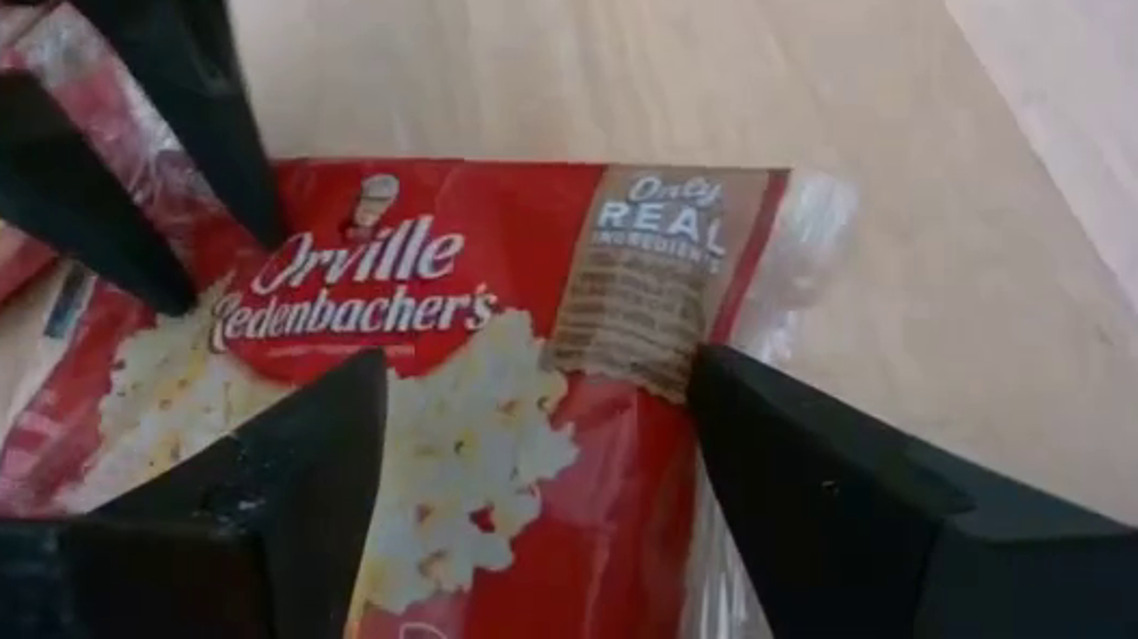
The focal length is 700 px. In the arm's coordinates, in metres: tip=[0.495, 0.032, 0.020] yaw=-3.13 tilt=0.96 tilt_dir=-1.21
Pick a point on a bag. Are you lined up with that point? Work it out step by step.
Bag: pixel (465, 337)
Where the gripper would land if lowered straight down: (549, 383)
Offset right in the picture ≈ -0.015 m
Offset up in the picture ≈ 0.011 m
Picture right, in the arm's axes = (cos(yaw), sin(yaw)) = (cos(-3.13), sin(-3.13)) = (-1.000, -0.012)
Picture up, in the arm's axes = (-sin(yaw), cos(yaw)) = (0.012, -1.000)
Move = offset right × picture right + offset up × picture up = -0.015 × (-1.000, -0.012) + 0.011 × (0.012, -1.000) = (0.015, -0.011) m
Goal = tip + move = (0.495, 0.032) + (0.015, -0.011) = (0.510, 0.021) m
Distance to move = √(0.015² + (-0.011)²) = 0.019 m
Lined up (within 0.02 m)? 0.019 < 0.02, so yes
